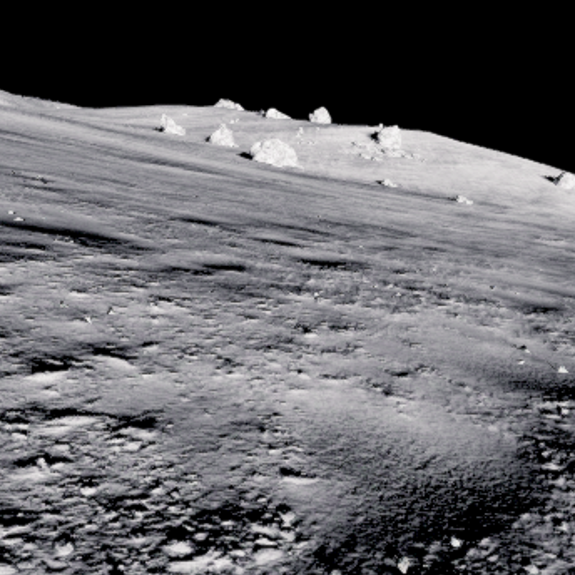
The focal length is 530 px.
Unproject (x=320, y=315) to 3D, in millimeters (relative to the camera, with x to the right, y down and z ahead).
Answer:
(224, 153, 3401)

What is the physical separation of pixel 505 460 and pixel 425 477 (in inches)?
14.9

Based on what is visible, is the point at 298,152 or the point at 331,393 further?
the point at 298,152

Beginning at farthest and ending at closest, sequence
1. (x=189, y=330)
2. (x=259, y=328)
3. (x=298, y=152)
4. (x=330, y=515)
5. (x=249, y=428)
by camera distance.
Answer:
1. (x=298, y=152)
2. (x=259, y=328)
3. (x=189, y=330)
4. (x=249, y=428)
5. (x=330, y=515)

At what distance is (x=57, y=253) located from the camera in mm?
3860

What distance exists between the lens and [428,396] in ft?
7.71

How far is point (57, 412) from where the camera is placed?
5.92ft

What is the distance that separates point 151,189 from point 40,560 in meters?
9.16

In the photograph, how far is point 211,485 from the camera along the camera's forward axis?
5.02ft

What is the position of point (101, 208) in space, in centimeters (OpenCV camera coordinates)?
(-209, -96, 645)

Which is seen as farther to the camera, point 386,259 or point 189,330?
point 386,259

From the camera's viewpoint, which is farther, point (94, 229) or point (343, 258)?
point (343, 258)

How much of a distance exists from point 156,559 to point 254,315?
1956 millimetres

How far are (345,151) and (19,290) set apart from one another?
61507mm

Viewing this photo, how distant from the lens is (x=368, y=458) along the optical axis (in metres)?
1.77

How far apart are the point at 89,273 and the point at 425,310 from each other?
7.70 feet

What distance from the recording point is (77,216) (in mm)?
5569

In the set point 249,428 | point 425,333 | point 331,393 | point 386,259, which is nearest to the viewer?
point 249,428

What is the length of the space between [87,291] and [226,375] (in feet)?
3.99

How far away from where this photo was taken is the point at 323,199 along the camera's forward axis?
17.9m

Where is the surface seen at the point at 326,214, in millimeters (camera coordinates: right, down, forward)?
(970, -1756, 12407)

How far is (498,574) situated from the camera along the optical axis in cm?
132

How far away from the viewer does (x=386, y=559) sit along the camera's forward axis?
133 centimetres
